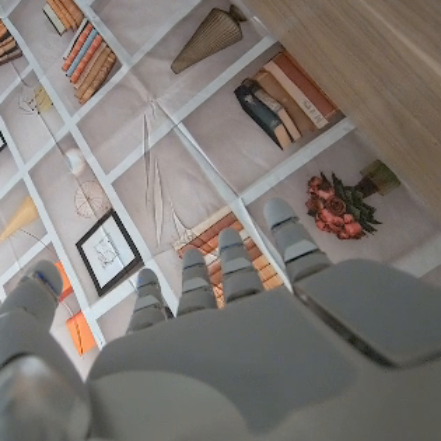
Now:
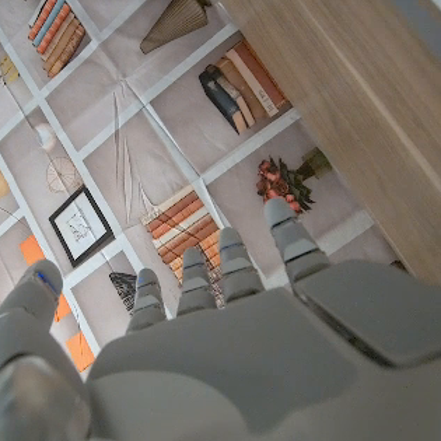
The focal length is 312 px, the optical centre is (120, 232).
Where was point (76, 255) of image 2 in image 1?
[102, 283]
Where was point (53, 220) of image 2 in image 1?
[80, 245]
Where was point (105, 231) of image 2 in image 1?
[134, 257]
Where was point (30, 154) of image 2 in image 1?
[59, 179]
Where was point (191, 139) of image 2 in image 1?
[227, 156]
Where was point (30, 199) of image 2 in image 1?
[58, 224]
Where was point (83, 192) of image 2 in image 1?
[111, 216]
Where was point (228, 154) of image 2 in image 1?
[271, 171]
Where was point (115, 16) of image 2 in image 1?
[146, 40]
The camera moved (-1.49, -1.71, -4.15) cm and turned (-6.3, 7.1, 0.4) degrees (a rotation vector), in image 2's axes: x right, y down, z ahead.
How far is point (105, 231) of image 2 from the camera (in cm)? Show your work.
Same point in image 1: (134, 257)
Lens distortion: small
With the camera's turn undone = (134, 257) rotated by (6.3, -7.1, -0.4) degrees = (95, 223)
Shift in x = 95 - 105 = -10 px
Pixels from centre = 95 - 120 = -25 px
Depth = (focal length * move right - pixels from centre * move ahead) / shift = (312 * (-1.49) - (-25) * (-4.15)) / (-10) = (-464.88 - 103.75) / (-10) = -568.63 / (-10) = 56.9 cm
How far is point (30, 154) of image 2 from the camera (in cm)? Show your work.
Same point in image 1: (59, 179)
Lens distortion: small, but non-square pixels can throw off triangulation
Depth by eye ≈ 62.2 cm
